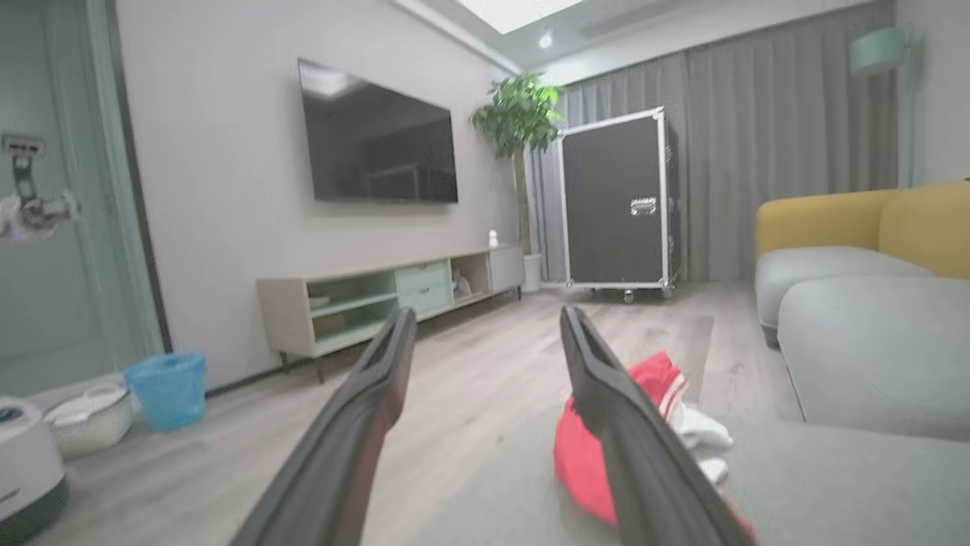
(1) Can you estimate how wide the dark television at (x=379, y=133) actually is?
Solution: About 0.71 m
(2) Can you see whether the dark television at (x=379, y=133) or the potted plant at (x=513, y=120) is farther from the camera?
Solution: The potted plant
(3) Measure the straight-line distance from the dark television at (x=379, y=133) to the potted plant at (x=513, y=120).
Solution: About 1.39 m
